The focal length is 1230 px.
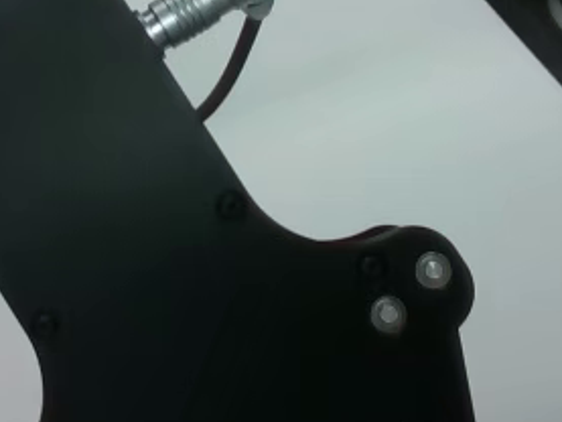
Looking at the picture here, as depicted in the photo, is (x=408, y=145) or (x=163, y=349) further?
(x=408, y=145)

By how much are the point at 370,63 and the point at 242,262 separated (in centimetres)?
33.4

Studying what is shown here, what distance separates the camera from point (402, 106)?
48.9 cm

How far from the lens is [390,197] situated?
0.461 m

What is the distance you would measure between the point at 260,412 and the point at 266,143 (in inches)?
11.93

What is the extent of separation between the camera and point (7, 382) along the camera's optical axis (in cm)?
41.9

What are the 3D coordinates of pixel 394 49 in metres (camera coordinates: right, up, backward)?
(0.046, 0.066, -0.508)

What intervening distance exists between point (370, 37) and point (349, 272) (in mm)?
341

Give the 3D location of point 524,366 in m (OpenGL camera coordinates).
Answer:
(0.078, -0.050, -0.417)

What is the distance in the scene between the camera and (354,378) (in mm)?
184

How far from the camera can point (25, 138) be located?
171 millimetres

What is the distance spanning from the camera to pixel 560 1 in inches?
63.27

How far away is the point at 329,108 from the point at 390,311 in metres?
0.310

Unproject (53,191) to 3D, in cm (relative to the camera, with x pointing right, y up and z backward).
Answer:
(-3.2, 0.3, -17.3)

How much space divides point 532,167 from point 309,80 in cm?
9.4

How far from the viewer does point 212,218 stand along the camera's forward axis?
0.582 feet

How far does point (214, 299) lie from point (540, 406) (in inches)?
9.89

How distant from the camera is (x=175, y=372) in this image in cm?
17.9

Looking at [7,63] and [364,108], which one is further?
[364,108]

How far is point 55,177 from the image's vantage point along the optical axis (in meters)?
0.173
